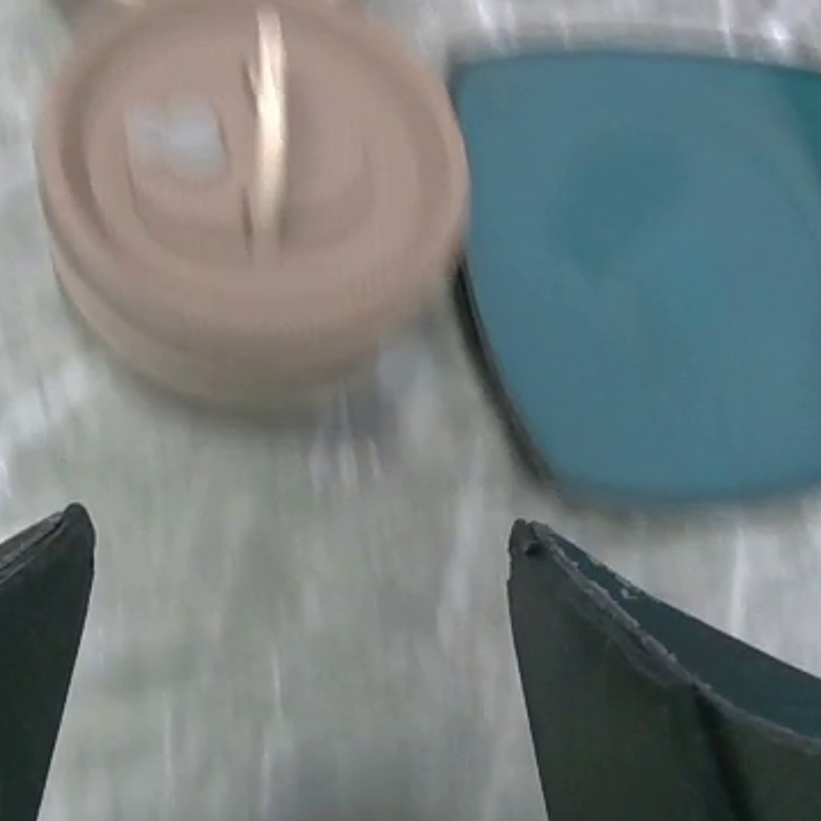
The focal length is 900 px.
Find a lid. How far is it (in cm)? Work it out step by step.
Location: (253, 154)
Endpoints: (47, 214), (464, 165)
Size in pixels = √((464 - 47)² + (214 - 165)²) = 420 px
Actual size ≈ 11.4 cm
Distance from the camera = focal length · actual size / size in pixels = 900 · 11.4 / 420 = 24.4 cm
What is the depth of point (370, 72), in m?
0.259
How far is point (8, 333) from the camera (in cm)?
27.6
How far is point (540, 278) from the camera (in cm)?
30.9
